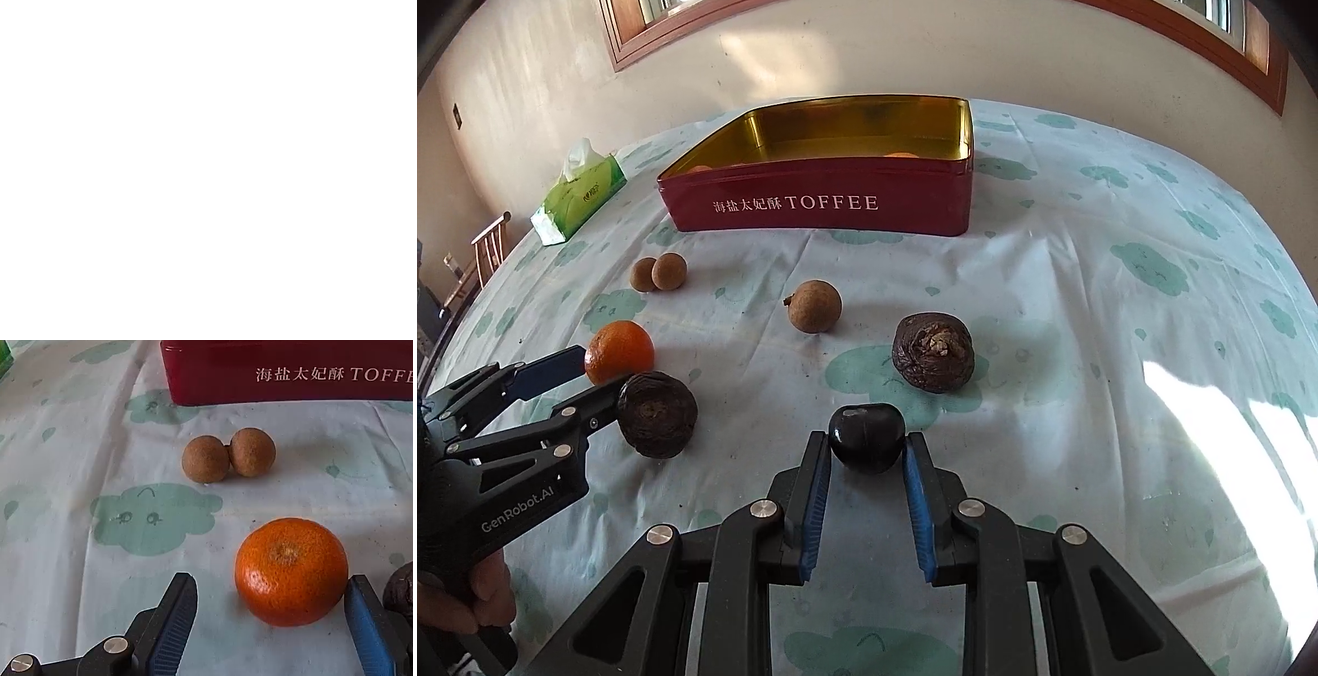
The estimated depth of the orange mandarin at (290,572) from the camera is 0.104 m.
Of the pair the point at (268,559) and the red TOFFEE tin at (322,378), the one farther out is the red TOFFEE tin at (322,378).
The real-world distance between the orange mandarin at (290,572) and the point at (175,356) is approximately 0.148 m.
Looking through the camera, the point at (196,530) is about 0.156 m away.
